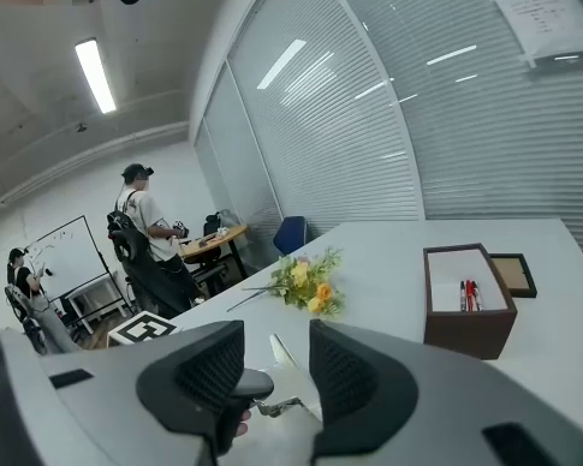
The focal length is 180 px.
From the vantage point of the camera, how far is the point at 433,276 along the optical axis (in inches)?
12.03

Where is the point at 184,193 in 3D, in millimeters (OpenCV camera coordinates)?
(-2016, -750, 3058)

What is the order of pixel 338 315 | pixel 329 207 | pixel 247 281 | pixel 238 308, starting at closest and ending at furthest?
pixel 338 315
pixel 238 308
pixel 247 281
pixel 329 207

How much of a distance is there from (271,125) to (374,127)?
2.582 feet

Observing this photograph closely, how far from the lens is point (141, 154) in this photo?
8.386 feet

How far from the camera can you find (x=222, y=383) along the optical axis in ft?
0.231

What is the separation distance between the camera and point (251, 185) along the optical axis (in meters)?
1.805

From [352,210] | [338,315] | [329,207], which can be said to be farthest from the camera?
[329,207]

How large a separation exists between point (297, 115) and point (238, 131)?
83.6cm

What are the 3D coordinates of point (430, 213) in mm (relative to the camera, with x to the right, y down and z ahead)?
(598, -84, 686)

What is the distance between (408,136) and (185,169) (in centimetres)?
354.7

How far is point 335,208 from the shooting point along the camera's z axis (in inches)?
43.12

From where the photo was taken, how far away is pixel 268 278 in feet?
2.198

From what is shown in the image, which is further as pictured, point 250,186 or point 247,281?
point 250,186

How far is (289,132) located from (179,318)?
1202 mm

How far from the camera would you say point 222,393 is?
6.9 centimetres

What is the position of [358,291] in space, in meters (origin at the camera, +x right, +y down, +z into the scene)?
(0.174, 0.149, 0.447)

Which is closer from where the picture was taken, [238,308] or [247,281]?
[238,308]

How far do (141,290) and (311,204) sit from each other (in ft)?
3.579

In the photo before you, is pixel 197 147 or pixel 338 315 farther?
pixel 197 147

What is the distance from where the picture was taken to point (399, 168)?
717 millimetres

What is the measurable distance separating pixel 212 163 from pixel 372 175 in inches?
97.09

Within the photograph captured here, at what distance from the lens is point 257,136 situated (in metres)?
1.386
